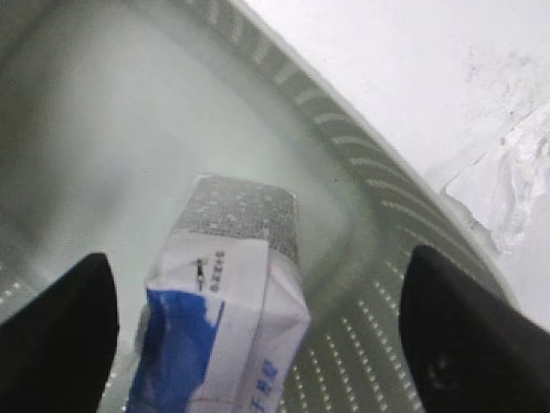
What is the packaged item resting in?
A greenish-grey basket

Which one is less deep in the scene, the carton at [224, 356] or the point at [518, 136]? Use a full sentence.
Of the carton at [224, 356] and the point at [518, 136], the lower depth value goes to the carton at [224, 356].

What distance separates the point at [530, 338] from the camera? Measure in mm. Use a full sentence.
From where the picture was taken, the point at [530, 338] is about 85 millimetres away.

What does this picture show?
A blue-and-white carton lies in a greenish-grey plastic basket, with dark gripper fingers on either side of it.

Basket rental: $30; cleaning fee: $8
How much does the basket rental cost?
$30

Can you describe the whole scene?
A close-up view looks down into a greenish-grey basket with rows of slots in its sides, which holds a blue-and-white carton with a grey top. Two dark, blurry gripper fingers reach in from the left and right. Outside the basket is a white surface that looks scuffed or peeling at the right.

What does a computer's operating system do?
It manages the computer's hardware and lets other programs run.

